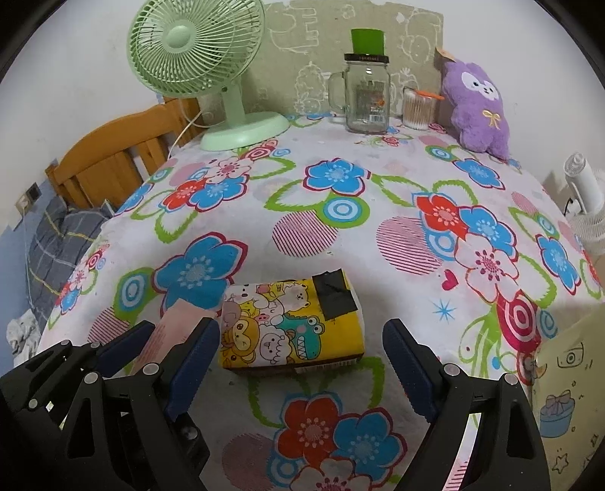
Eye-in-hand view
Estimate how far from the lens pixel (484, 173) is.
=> 25 cm
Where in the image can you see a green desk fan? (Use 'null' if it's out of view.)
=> (212, 68)
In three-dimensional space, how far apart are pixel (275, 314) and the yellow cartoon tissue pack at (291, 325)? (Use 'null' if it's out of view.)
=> 1 cm
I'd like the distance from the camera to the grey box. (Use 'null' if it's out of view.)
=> null
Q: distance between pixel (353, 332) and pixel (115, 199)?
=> 94 cm
